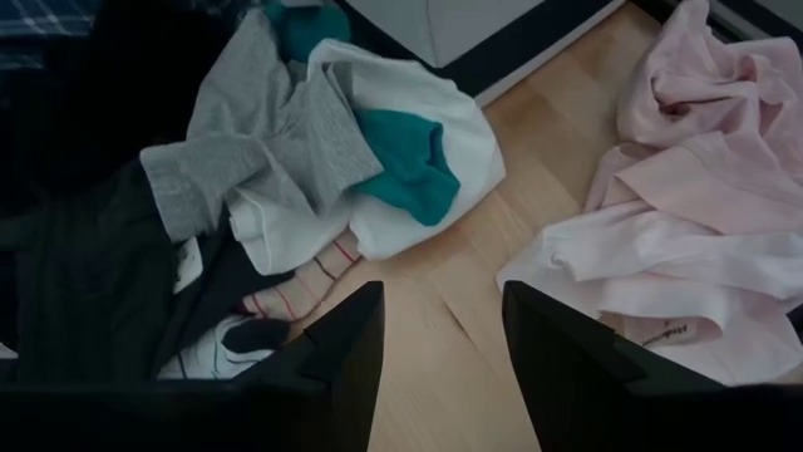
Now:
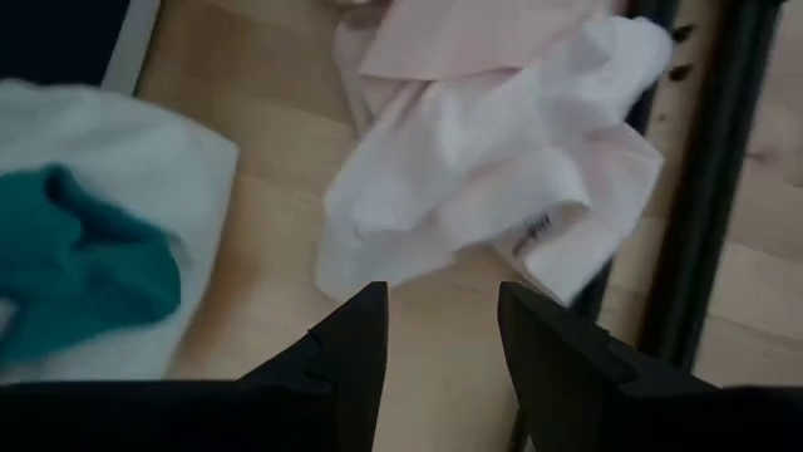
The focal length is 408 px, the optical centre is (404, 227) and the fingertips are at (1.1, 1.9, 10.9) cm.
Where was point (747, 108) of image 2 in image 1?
out of view
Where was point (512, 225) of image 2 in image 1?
[655, 317]
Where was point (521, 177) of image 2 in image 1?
[682, 292]
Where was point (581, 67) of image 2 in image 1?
[770, 252]
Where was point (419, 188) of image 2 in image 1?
[606, 260]
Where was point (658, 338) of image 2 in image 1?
out of view
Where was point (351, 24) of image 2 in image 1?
[623, 150]
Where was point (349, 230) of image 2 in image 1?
[548, 254]
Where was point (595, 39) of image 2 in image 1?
[794, 243]
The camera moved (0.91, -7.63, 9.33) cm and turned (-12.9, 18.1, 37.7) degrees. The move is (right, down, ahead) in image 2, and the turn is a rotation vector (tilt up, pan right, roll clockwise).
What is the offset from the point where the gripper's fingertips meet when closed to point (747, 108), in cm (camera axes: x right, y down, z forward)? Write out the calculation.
Match in image 1: out of view, so can't triangulate
Estimated depth: about 21.9 cm
Right of the camera: about 18.6 cm
Down from the camera: about -6.5 cm
From the fingertips = (right, down, depth) - fingertips = (18.6, -6.5, 21.9) - (1.1, 1.9, 10.9) = (17.5, -8.4, 11.0) cm
Is that point where the fingertips would close? no
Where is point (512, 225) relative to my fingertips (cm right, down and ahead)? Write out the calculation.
Match in image 1: (655, 317)
Lens distortion: small
With the camera's turn undone = (655, 317) rotated by (12.9, -18.1, -37.7) degrees = (486, 110)
Disparity in y = 110 - 225 = -115 px
Pixels from centre = 110 - 227 = -117 px
Depth = (focal length * move down - pixels from centre * move ahead) / disparity = (408 * (-7.63) - (-117) * 9.33) / (-115) = (-3113.04 - (-1091.61)) / (-115) = -2021.43 / (-115) = 17.6 cm
Right of the camera = (x - centre x) * depth / focal length = (512 - 404) * 17.6 / 408 = 4.7 cm
Down from the camera = (y - centre y) * depth / focal length = (225 - 227) * 17.6 / 408 = -0.1 cm
From the fingertips = (right, down, depth) - fingertips = (4.7, -0.1, 17.6) - (1.1, 1.9, 10.9) = (3.6, -2.0, 6.7) cm
Is that point where the fingertips would close? no
